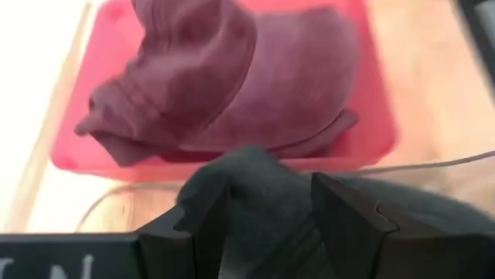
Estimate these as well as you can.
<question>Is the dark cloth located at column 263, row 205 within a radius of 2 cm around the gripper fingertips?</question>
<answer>Yes</answer>
